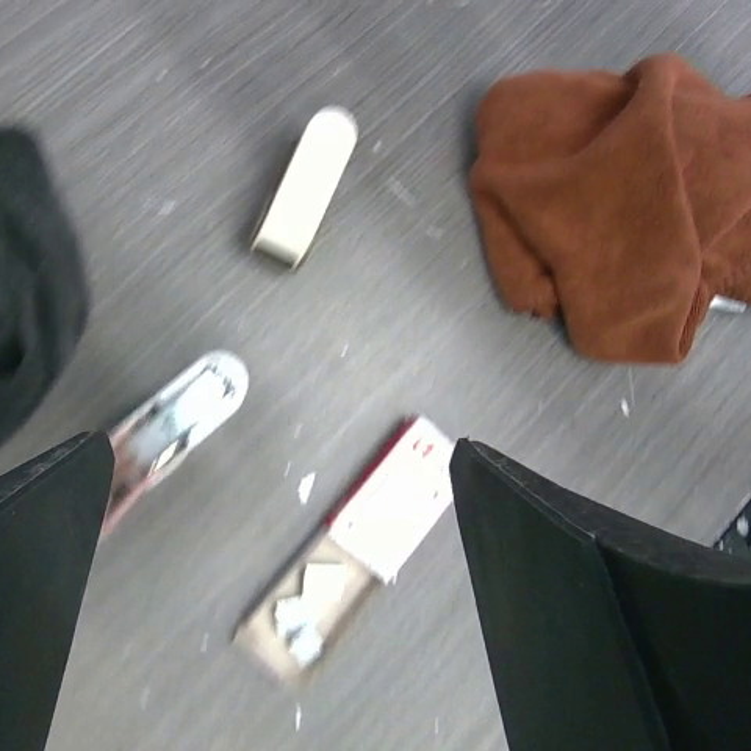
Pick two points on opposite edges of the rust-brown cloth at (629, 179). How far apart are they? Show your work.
Real size ≈ 13.9 cm
Opposite edges: (629, 71), (629, 362)
Size in the image = 362 - 71 = 291 px
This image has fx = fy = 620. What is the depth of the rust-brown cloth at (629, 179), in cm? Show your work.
Depth = focal length * real size / size in the image = 620 * 13.9 / 291 = 29.6 cm
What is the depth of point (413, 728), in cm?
29.7
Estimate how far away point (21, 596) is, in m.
0.099
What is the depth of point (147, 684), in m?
0.268
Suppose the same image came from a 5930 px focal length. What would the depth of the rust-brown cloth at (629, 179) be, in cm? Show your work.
Depth = focal length * real size / size in the image = 5930 * 13.9 / 291 = 283.3 cm
